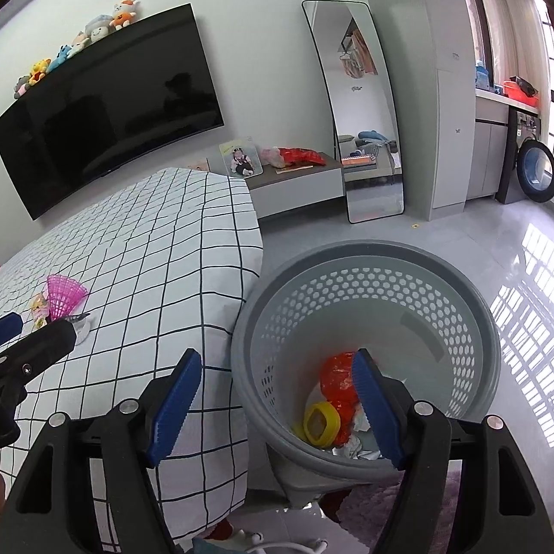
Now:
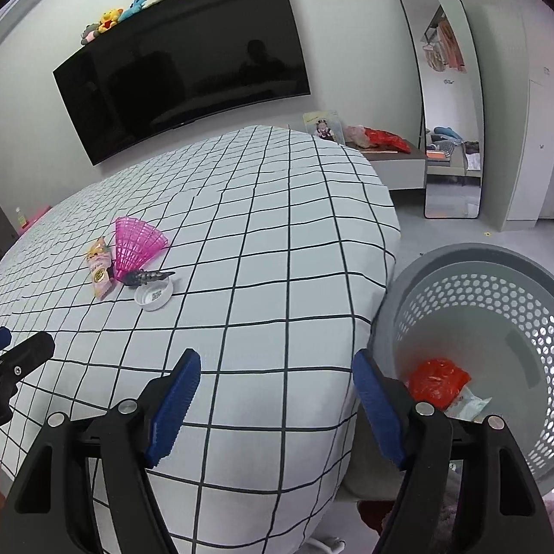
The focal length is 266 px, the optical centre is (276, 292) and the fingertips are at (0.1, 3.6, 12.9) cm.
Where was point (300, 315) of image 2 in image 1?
[166, 331]
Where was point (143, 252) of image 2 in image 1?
[69, 302]
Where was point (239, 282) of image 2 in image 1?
[131, 314]
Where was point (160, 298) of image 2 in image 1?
[81, 334]
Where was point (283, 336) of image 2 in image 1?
[155, 348]
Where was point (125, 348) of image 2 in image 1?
[61, 375]
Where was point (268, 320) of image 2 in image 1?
[146, 338]
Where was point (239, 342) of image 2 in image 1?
[128, 357]
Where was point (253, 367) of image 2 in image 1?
[136, 372]
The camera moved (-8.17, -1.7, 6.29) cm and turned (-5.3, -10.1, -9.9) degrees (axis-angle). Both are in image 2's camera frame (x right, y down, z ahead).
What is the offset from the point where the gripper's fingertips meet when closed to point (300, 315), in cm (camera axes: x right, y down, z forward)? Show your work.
Same point in image 1: (166, 331)
Lens distortion: too large to triangulate
Depth by eye ≈ 18.9 cm
Right of the camera = (x - centre x) · depth / focal length = (300 - 276) · 18.9 / 266 = 1.7 cm
Down from the camera = (y - centre y) · depth / focal length = (315 - 292) · 18.9 / 266 = 1.6 cm
Offset = (right, down, depth) - fingertips = (1.7, 1.6, 18.9) - (0.1, 3.6, 12.9) = (1.6, -2.0, 6.0) cm
If I closed now, would that point be between the fingertips? no
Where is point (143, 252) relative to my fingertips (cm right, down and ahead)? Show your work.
Same point in image 1: (69, 302)
Lens distortion: too large to triangulate
Depth by eye ≈ 26.6 cm
Right of the camera ≈ -14.8 cm
Down from the camera ≈ -4.4 cm
Offset = (right, down, depth) - fingertips = (-14.8, -4.4, 26.6) - (0.1, 3.6, 12.9) = (-14.9, -8.0, 13.7) cm
If I closed now, would that point be between the fingertips? no
